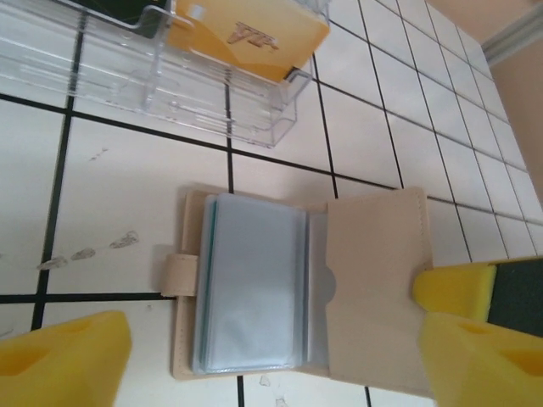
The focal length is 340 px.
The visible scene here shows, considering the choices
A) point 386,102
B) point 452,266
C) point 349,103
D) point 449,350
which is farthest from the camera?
point 386,102

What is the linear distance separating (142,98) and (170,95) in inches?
0.78

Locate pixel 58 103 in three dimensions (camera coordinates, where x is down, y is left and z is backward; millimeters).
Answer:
(-56, 116, -183)

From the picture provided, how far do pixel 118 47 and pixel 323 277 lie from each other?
0.20 meters

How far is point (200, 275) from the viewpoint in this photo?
0.18 m

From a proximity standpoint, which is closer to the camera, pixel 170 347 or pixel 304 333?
pixel 170 347

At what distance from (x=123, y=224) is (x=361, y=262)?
133 millimetres

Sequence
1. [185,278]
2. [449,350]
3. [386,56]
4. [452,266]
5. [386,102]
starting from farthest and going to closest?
[386,56] > [386,102] > [185,278] > [452,266] > [449,350]

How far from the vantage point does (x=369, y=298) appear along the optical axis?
181mm

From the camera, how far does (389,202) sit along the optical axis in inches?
7.36

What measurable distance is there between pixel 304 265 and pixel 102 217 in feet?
0.39

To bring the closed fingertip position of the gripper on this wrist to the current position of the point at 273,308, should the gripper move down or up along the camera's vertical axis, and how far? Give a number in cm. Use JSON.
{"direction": "down", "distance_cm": 2.4}

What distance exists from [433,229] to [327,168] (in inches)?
5.91

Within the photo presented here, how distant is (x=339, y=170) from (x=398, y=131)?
12.9cm

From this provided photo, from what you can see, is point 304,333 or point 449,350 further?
point 304,333

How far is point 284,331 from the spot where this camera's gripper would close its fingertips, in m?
0.10

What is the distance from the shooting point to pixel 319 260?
0.20 m

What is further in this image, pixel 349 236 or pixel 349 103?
pixel 349 103

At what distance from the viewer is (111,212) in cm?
18.0

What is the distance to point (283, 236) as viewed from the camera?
206 millimetres

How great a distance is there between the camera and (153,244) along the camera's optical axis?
18.7 cm

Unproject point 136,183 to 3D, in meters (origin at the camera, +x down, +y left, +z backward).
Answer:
(-0.013, 0.077, -0.192)

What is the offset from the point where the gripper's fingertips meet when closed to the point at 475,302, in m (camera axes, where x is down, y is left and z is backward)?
(0.007, -0.085, -0.046)

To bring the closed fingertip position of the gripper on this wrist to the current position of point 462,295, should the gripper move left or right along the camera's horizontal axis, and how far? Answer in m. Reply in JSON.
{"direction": "right", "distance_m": 0.083}

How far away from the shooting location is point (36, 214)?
0.16 m

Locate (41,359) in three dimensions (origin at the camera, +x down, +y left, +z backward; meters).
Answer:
(0.031, 0.045, -0.066)

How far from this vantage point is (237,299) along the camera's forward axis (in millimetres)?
183
